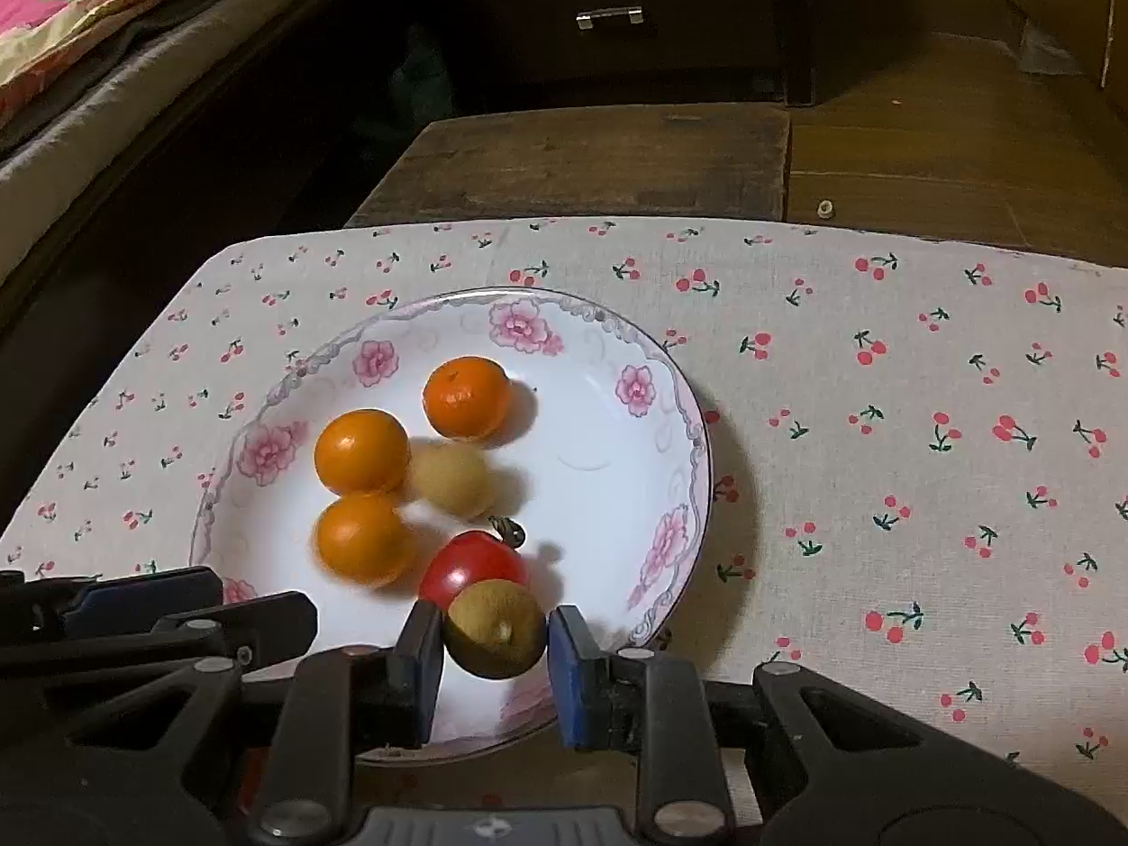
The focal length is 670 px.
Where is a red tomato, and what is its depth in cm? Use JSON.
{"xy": [477, 555], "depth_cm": 20.0}
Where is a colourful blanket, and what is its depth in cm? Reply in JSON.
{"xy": [22, 14], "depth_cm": 49.5}
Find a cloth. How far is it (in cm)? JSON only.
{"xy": [958, 445], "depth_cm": 20.1}
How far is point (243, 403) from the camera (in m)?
0.33
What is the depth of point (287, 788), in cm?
6.2
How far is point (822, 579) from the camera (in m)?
0.20
